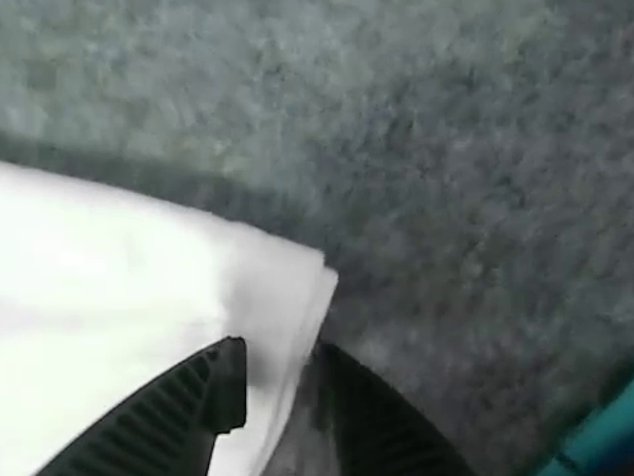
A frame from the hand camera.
farther from camera (the spot at (215, 218) vs the spot at (532, 386)) ... spot at (532, 386)
the spot at (414, 95) observed depth (inches) ... 4.9
depth of the spot at (204, 146) (inches) ... 4.9
distance from camera to the spot at (192, 76) (inches) ... 4.7
spatial distance the spot at (241, 397) to the spot at (192, 76) (inches) ... 2.6
